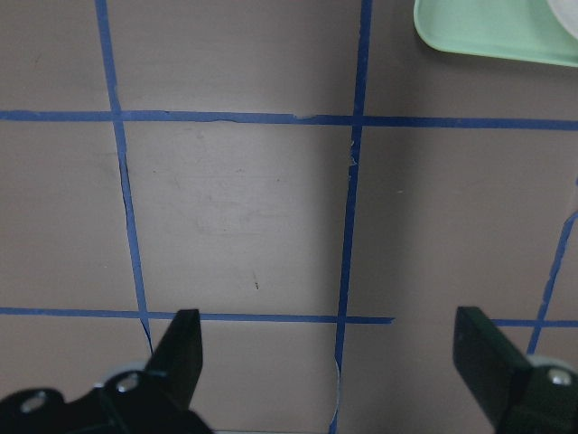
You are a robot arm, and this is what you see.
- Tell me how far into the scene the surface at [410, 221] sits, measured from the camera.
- Approx. 45.7 centimetres.
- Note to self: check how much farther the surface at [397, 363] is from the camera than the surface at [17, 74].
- Approx. 13.0 centimetres.
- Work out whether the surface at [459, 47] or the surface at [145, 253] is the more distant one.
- The surface at [145, 253].
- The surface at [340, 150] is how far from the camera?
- Approx. 42.7 centimetres.
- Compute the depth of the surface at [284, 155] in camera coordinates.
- Approx. 42.9 centimetres.
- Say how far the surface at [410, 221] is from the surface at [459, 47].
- Approx. 17.7 centimetres.
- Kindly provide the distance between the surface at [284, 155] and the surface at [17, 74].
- Approx. 26.5 centimetres.
